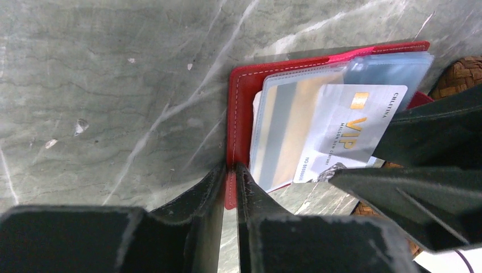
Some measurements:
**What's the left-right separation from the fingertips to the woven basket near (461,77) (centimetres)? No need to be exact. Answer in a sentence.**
I need to move sideways to line up with the woven basket near (461,77), and the move is 21 centimetres to the right.

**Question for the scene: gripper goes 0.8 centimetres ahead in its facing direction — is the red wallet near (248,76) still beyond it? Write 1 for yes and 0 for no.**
1

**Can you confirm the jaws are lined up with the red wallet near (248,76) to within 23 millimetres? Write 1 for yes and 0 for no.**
0

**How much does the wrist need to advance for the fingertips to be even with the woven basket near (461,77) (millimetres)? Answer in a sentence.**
Along the tool axis, the woven basket near (461,77) sits beyond the tool tip by 105 millimetres.

